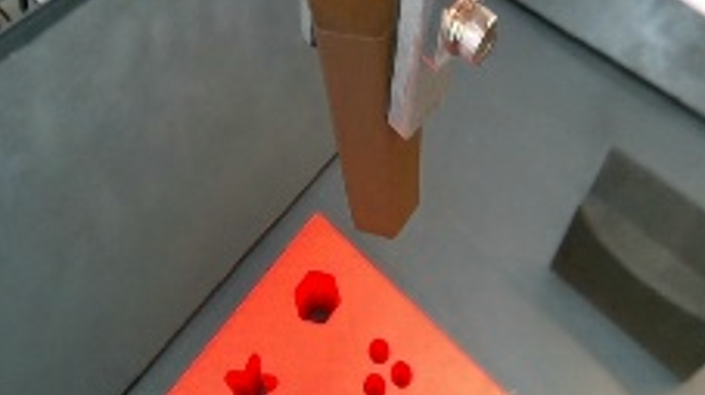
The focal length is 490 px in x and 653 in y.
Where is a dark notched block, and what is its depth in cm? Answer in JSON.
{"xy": [644, 253], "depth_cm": 43.5}
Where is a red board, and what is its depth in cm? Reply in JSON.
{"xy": [327, 365], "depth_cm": 35.1}
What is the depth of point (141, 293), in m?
0.398
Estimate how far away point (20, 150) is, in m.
0.354
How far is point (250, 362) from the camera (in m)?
0.358
